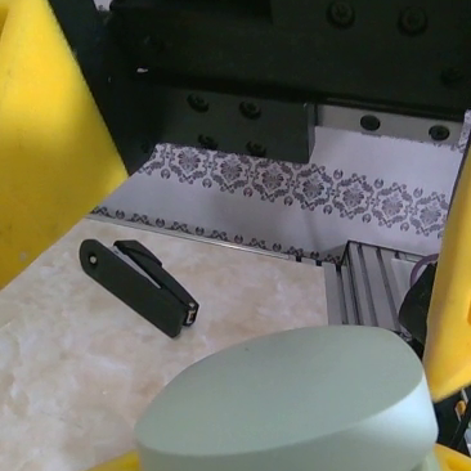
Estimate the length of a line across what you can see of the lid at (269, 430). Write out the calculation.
Physical span ≈ 3.8 cm
Opposite edges: (140, 463), (427, 391)
Apparent span = √((427 − 140)² + (463 − 391)²) = 296 px
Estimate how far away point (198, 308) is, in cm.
55.7
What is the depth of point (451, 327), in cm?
8.1
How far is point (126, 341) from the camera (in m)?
0.491
